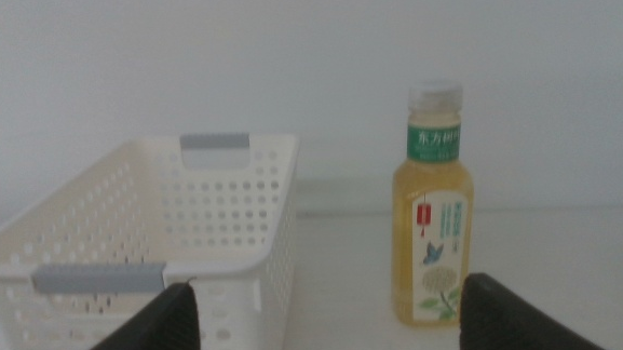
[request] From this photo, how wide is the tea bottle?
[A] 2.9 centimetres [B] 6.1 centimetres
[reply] B
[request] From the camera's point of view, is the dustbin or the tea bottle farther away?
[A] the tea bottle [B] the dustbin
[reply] B
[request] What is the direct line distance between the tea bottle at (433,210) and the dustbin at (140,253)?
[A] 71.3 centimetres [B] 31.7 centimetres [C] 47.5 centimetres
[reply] B
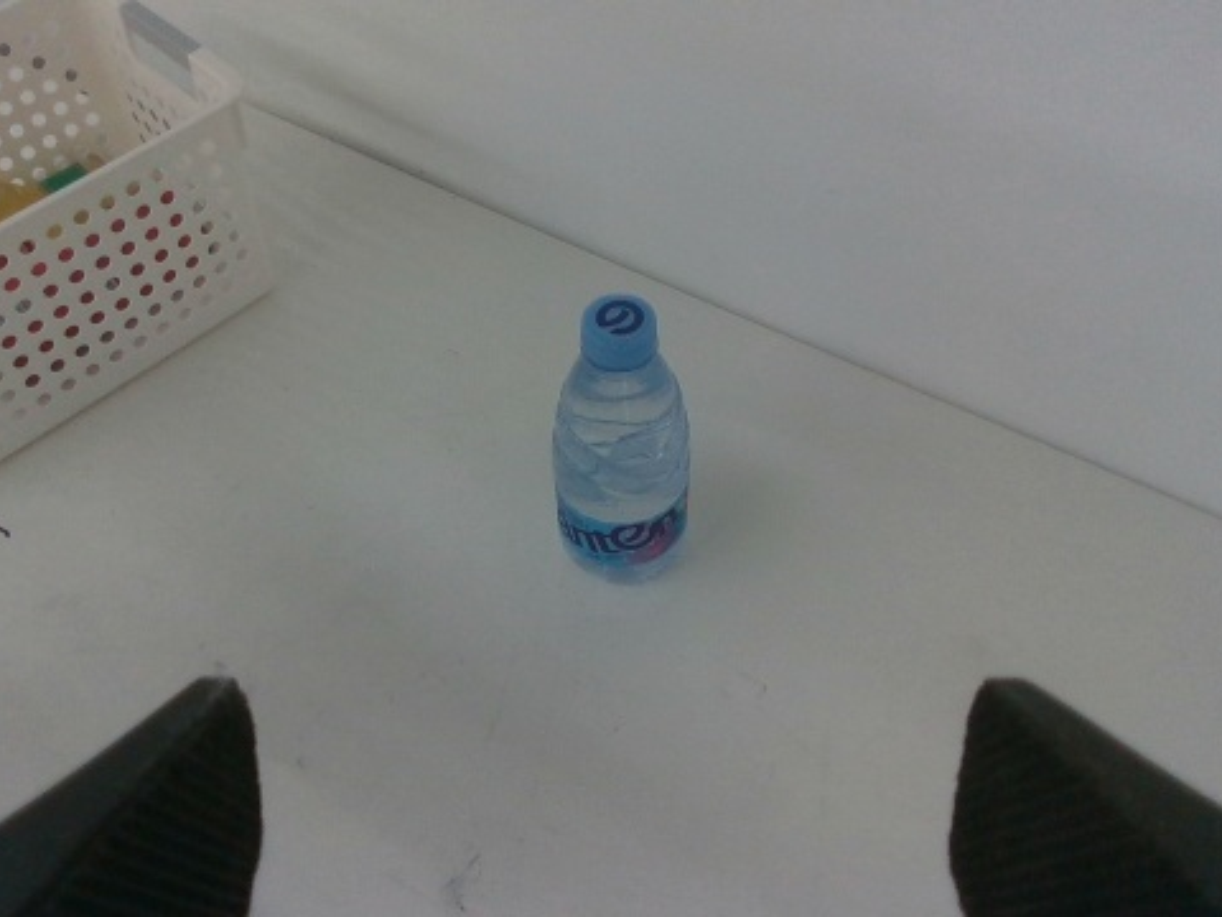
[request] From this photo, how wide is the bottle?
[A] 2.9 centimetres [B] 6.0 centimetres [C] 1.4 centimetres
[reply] B
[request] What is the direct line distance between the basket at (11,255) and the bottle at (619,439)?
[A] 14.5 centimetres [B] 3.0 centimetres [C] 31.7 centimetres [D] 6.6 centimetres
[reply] C
